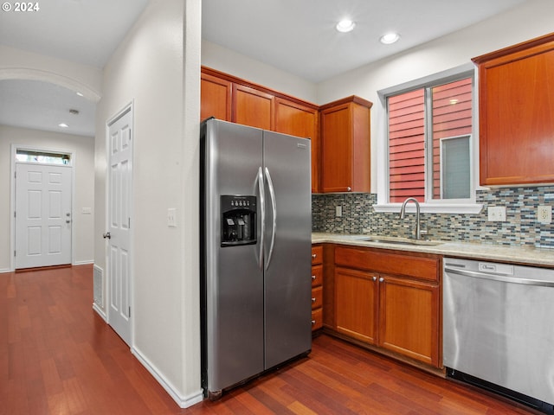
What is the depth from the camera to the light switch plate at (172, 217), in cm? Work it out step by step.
Edge pixels: (171, 207), (172, 227)
True size across the line of sight ≈ 12.3 cm
Size in the image = √((172 − 171)² + (227 − 207)²) = 20 px
Focal length ≈ 310 px
Depth = focal length × true size ÷ size in the image = 310 × 12.3 ÷ 20 = 190.7 cm
